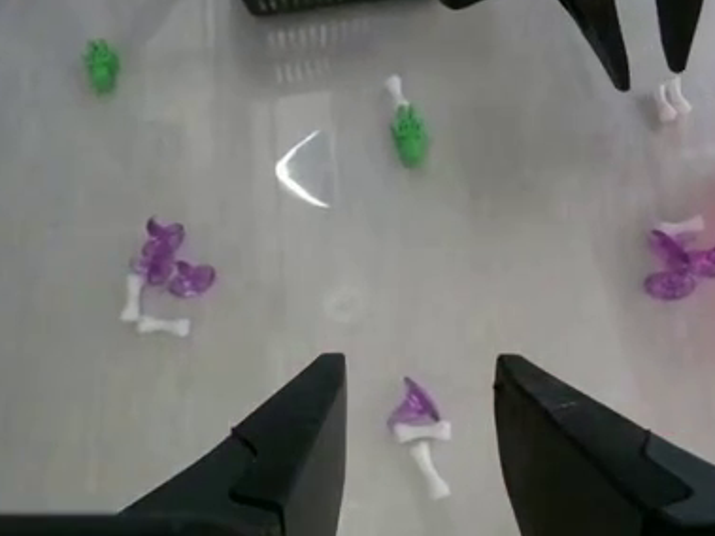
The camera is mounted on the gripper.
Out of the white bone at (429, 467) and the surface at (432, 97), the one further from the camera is the surface at (432, 97).
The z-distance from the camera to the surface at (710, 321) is twenty-eight centimetres.
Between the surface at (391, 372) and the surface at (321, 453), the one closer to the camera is the surface at (321, 453).
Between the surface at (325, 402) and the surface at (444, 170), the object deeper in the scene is the surface at (444, 170).
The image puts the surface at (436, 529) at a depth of twenty-five centimetres.
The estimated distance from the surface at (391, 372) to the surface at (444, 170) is twelve centimetres.
